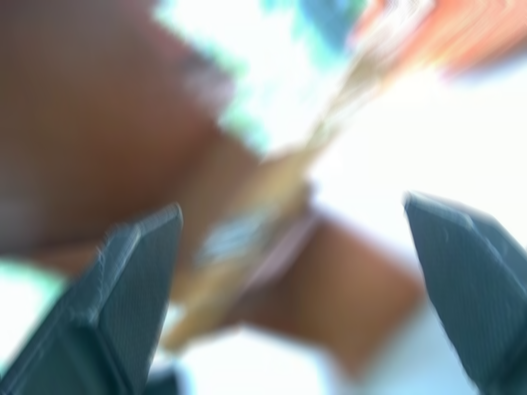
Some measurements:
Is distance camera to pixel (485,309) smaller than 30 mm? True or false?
false

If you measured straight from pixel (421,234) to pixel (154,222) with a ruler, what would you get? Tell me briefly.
Just about 76 mm.

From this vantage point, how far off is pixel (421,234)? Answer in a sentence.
The depth is 96 mm.

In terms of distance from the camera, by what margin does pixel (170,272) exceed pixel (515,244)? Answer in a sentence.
That's about 26 mm.

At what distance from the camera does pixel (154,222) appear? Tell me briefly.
83 mm, roughly.

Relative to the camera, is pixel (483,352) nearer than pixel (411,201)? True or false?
true

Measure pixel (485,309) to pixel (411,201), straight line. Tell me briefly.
Approximately 42 mm.

